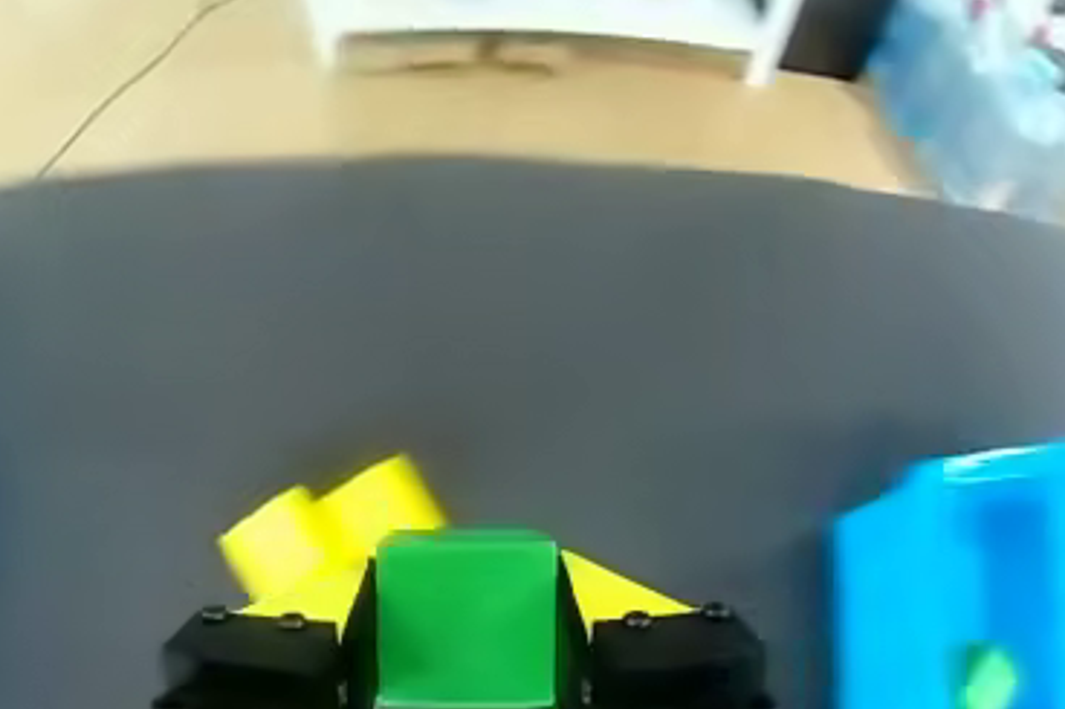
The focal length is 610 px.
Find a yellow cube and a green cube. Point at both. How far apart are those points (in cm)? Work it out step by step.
Yellow cube: at (389, 499), depth ≈ 20.6 cm
Green cube: at (464, 594), depth ≈ 10.5 cm
Gap in the image plane ≈ 3.2 cm
Depth gap = 20.6 - 10.5 = 10.1 cm
Distance = sqrt(gap in the image plane^2 + depth gap^2) = sqrt(3.2^2 + 10.1^2) = 10.6 cm
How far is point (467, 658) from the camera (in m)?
0.102
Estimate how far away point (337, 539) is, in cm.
20.1
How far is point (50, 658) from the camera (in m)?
0.197
